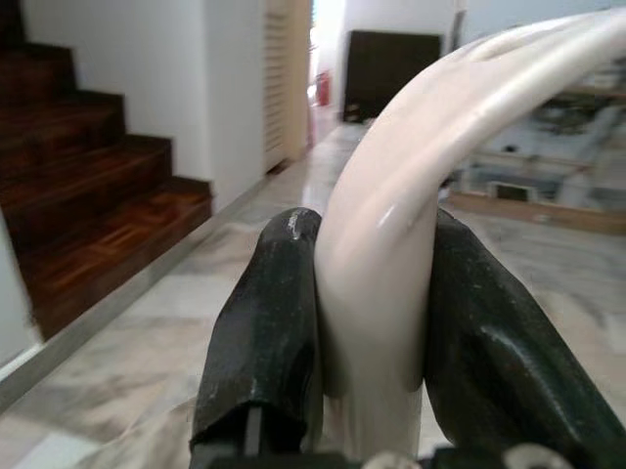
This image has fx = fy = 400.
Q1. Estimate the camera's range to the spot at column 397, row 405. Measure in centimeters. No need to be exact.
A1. 7 centimeters

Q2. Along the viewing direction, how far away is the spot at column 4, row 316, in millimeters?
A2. 879 millimeters

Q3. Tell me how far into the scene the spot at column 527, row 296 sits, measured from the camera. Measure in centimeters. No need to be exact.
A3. 6 centimeters

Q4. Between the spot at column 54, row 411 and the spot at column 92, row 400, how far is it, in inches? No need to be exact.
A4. 3 inches

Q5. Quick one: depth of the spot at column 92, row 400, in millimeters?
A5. 945 millimeters

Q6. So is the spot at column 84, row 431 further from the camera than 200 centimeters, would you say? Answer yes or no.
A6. no

